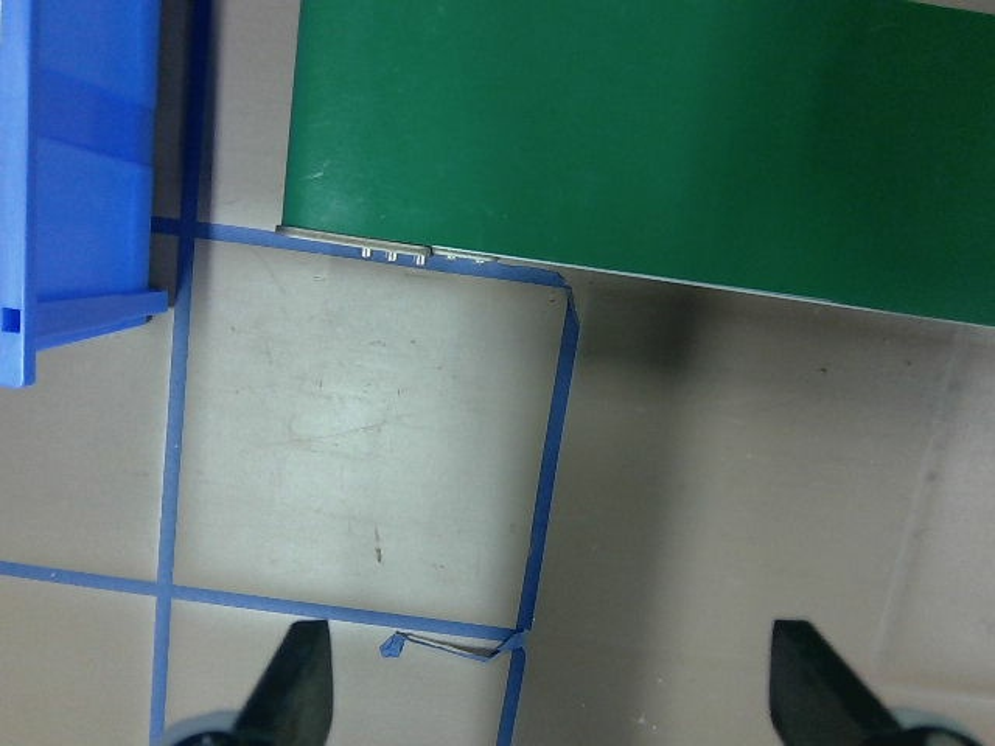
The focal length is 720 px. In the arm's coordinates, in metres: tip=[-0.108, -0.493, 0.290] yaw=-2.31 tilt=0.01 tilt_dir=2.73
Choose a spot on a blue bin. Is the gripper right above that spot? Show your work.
Blue bin: at (78, 58)
Going straight down, the gripper lands at: (522, 406)
Gap right in the image ≈ -0.209 m
Gap up in the image ≈ 0.188 m
Image right, in the arm's axes = (cos(yaw), sin(yaw)) = (cos(-2.31), sin(-2.31)) = (-0.674, -0.739)
Image up, in the arm's axes = (-sin(yaw), cos(yaw)) = (0.739, -0.674)
Move = gap right × image right + gap up × image up = -0.209 × (-0.674, -0.739) + 0.188 × (0.739, -0.674) = (0.280, 0.028) m
New position = tip + move = (-0.108, -0.493) + (0.280, 0.028) = (0.172, -0.465) m
Distance to move = √(0.280² + 0.028²) = 0.281 m
Lined up (within 0.02 m)? 0.281 ≥ 0.02, so no
